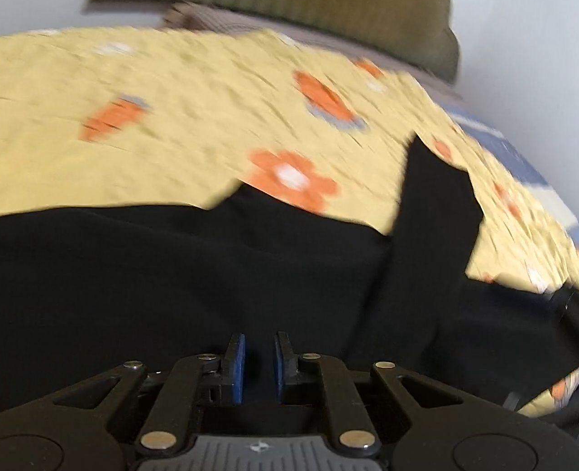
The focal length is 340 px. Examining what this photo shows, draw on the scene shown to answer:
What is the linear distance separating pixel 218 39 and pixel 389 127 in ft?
1.183

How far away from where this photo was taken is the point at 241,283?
19.3 cm

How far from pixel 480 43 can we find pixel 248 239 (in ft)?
6.990

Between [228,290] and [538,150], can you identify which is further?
[538,150]

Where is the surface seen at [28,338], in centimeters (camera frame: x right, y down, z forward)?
(-12.6, 4.8, 12.2)

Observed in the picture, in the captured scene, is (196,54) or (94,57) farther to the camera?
(196,54)

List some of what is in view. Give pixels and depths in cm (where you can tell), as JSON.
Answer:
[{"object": "blue patterned sheet", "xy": [510, 148]}, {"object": "greyish pillow", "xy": [208, 20], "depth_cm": 86.9}, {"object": "bedspread", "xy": [126, 138], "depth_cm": 27.3}]

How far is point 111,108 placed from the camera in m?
0.299

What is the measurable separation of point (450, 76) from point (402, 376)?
85.56 inches

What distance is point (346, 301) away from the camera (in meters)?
0.225

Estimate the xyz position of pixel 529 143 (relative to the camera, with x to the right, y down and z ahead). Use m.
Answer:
(1.282, -0.508, 1.418)

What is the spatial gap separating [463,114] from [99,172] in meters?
1.337

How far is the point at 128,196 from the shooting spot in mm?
229

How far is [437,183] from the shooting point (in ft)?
1.422

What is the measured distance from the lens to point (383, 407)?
3.02 inches

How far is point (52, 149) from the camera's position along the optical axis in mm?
232

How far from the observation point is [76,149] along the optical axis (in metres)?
0.242

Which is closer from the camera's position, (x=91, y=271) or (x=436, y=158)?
(x=91, y=271)
